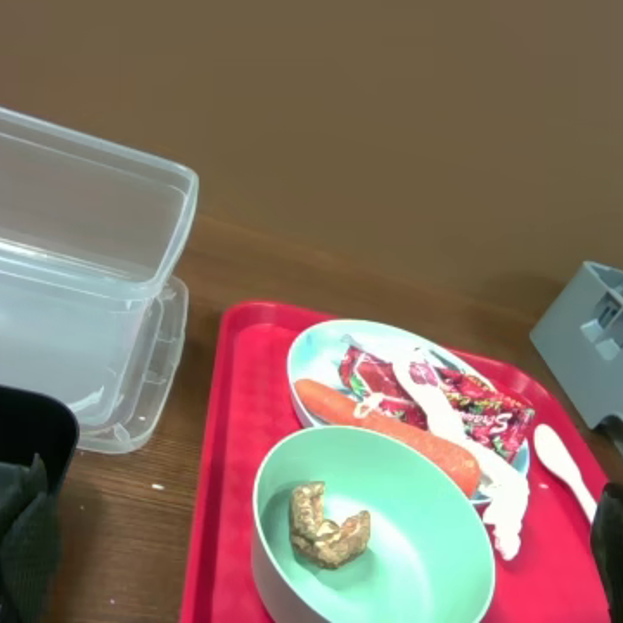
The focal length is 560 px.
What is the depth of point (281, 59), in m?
0.52
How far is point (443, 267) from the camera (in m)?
0.65
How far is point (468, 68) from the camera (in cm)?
53.3
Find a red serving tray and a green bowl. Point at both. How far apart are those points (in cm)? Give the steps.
Red serving tray: at (549, 582), depth ≈ 33.0 cm
Green bowl: at (417, 580), depth ≈ 29.2 cm
Difference across the image ≈ 8.7 cm
Depth difference = 33.0 - 29.2 = 3.8 cm
Total distance = sqrt(difference across the image^2 + depth difference^2) = sqrt(8.7^2 + 3.8^2) = 9.5 cm
